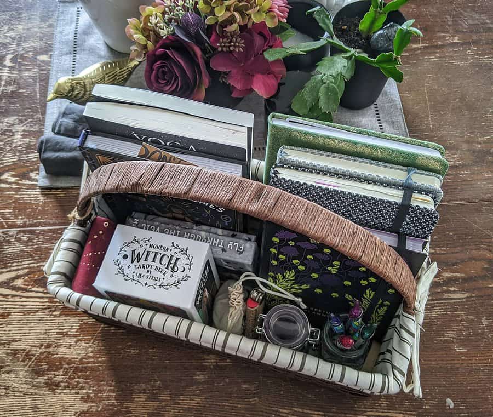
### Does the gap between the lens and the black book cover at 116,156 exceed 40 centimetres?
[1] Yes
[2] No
1

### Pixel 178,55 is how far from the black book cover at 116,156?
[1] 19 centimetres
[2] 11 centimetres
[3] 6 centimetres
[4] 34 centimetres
2

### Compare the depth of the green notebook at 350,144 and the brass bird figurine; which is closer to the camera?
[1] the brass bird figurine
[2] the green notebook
2

